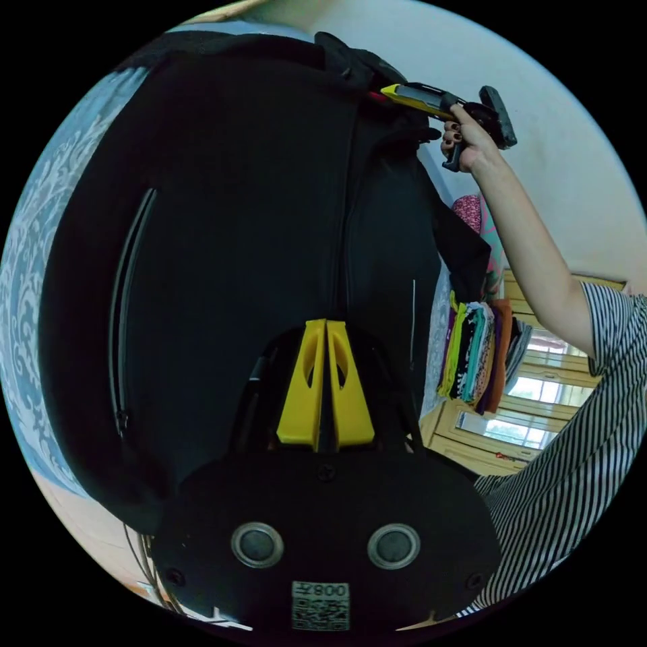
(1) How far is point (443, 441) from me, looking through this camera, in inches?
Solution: 55 in
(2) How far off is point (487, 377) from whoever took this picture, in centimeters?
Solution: 52 cm
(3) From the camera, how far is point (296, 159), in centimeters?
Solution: 16 cm
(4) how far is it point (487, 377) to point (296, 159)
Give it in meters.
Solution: 0.80 m
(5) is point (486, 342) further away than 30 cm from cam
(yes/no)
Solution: Yes
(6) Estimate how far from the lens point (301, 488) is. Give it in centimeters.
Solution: 4 cm
